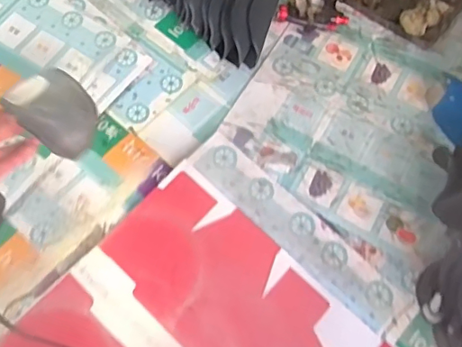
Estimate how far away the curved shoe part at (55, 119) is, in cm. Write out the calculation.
Opposite edges: (21, 80), (89, 147)
True size ≈ 13.8 cm
Apparent size = √((89 - 21)² + (147 - 80)²) = 95 px
Focal length ≈ 520 px
Distance from the camera = focal length × true size / apparent size = 520 × 13.8 / 95 = 75.5 cm
